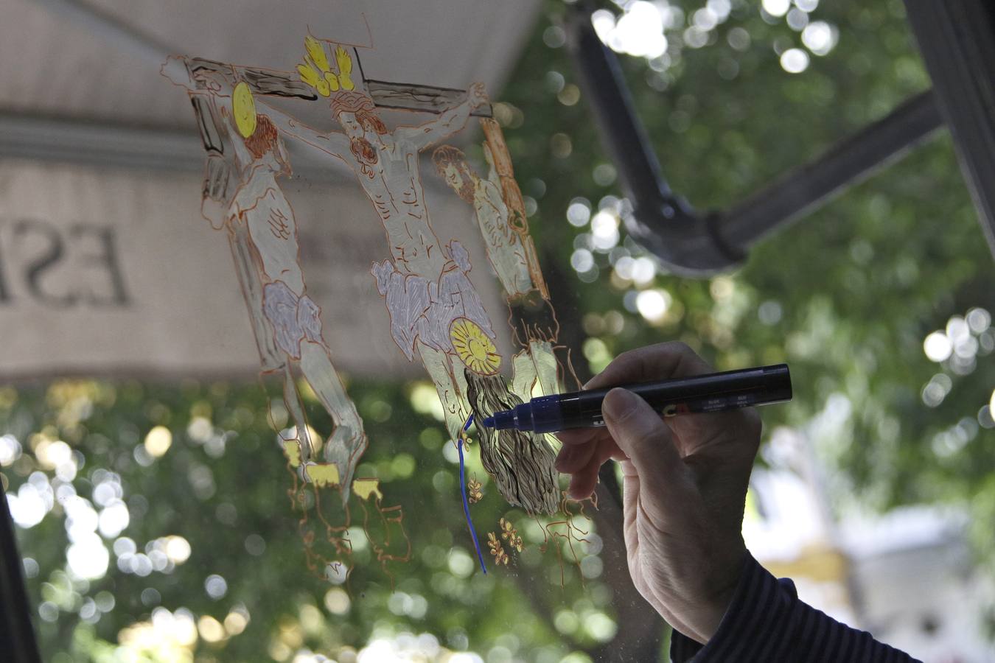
Q: Estimate the distance from the camera to the marker pen located at 656,397.
A: ~25.5 in
Q: Judge whether the spot at 420,425 lies more than 55 in away from the camera.
A: no
Q: Judging from the image, how far is the marker pen located at 656,397 from the spot at 476,295?
A: ~3.8 in
Q: What distance is the spot at 476,295 from the camera at?
A: ~26.7 in
Q: distance the spot at 420,425 and the spot at 437,275
A: ~3.0 in
Q: The spot at 391,499 — depth?
A: ~24.2 in
